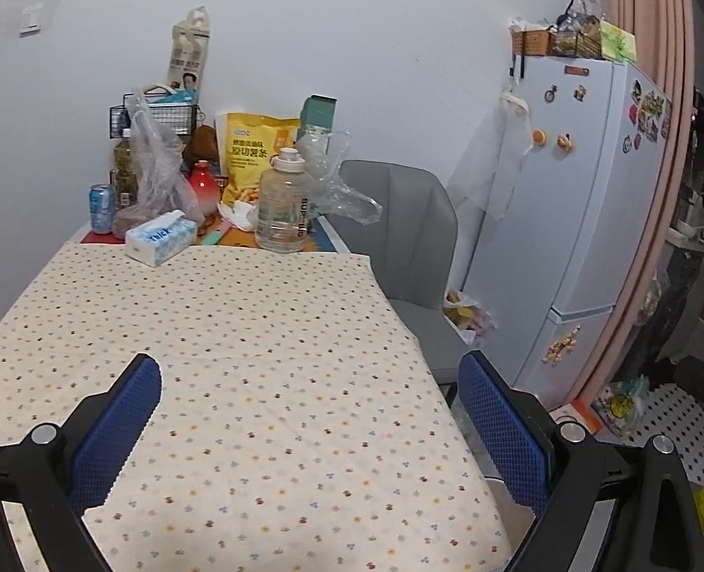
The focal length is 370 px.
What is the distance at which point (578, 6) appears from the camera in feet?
3.453

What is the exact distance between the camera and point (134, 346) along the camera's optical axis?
45.8 centimetres

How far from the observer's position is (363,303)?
2.288ft

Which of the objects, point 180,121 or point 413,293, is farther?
point 413,293

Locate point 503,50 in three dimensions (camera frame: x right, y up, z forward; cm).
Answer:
(63.4, 90.2, 117.0)

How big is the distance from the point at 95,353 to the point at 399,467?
423mm

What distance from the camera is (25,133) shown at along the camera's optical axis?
82.2 centimetres

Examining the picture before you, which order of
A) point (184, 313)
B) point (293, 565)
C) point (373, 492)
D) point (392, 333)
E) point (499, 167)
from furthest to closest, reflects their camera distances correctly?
1. point (499, 167)
2. point (392, 333)
3. point (184, 313)
4. point (373, 492)
5. point (293, 565)

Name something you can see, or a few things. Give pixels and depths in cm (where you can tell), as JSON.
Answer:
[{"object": "big clear bottle", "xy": [285, 212]}, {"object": "tissue box", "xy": [160, 239], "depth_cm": 64.7}, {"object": "dotted cloth", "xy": [217, 349], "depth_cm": 50.2}, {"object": "yellow snack bag", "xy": [256, 154], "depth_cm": 92.8}, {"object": "blue can", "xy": [102, 207], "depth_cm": 69.8}]

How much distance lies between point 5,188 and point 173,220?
3.065 feet

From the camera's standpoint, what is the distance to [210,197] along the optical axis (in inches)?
35.16

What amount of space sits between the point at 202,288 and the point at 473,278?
1240mm

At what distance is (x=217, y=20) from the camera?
0.882m

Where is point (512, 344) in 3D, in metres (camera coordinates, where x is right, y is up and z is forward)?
(0.630, -0.234, 1.352)

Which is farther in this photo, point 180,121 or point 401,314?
point 401,314

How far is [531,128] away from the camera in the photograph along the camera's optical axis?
1.172m

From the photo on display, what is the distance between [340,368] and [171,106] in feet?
2.800

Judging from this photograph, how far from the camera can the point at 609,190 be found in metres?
0.933
